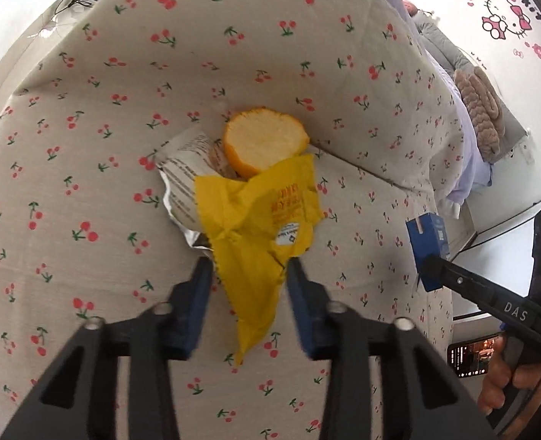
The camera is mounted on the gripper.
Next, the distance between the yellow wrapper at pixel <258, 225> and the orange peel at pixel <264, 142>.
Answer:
Close to 7.0 cm.
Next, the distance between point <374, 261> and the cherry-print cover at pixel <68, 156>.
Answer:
Close to 28.1 cm.
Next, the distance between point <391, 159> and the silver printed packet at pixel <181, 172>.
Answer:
Close to 21.8 cm.
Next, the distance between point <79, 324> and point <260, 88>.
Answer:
Close to 20.2 cm.
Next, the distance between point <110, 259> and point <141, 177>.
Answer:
Close to 5.8 cm.
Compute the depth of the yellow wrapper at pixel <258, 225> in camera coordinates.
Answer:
About 12.1 cm from the camera.
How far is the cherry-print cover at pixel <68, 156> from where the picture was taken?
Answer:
About 11.2 cm.
